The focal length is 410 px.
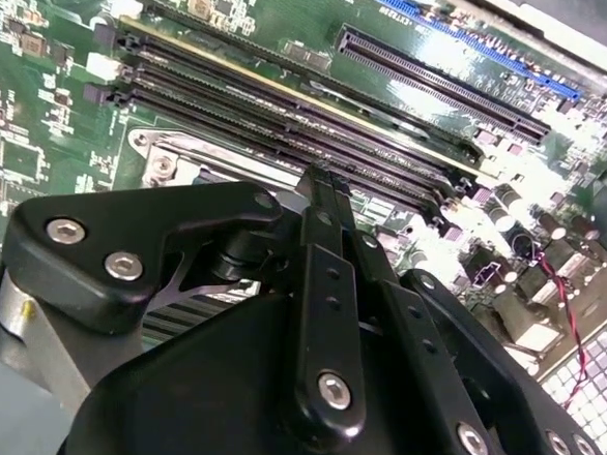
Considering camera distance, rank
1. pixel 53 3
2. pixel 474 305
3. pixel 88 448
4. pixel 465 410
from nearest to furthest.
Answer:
pixel 88 448
pixel 465 410
pixel 53 3
pixel 474 305

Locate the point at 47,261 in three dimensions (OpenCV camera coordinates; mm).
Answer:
(-41, 5, 65)

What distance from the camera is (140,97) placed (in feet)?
0.500

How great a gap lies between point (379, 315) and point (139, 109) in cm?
12.4

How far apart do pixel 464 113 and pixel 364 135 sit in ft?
0.133

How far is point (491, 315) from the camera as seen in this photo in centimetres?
21.5

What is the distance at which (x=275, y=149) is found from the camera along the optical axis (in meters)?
0.166

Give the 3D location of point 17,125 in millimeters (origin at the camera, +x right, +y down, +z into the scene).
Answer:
(-116, -41, 161)

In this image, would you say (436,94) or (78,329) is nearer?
(78,329)

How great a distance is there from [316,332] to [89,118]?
0.456ft

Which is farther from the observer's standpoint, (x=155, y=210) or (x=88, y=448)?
(x=155, y=210)

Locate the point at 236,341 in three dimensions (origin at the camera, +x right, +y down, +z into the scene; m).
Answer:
(-0.012, 0.020, 0.072)

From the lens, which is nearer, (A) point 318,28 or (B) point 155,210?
(B) point 155,210

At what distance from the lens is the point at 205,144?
166 mm

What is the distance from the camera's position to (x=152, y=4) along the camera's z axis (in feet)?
0.438

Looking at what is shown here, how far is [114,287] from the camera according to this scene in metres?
0.066

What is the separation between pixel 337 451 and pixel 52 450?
0.170 metres

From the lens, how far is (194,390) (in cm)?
6.0

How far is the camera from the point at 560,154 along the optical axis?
17.6cm

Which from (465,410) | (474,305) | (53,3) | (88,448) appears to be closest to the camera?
(88,448)

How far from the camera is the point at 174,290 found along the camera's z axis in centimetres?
9.5

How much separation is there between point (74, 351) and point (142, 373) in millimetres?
15
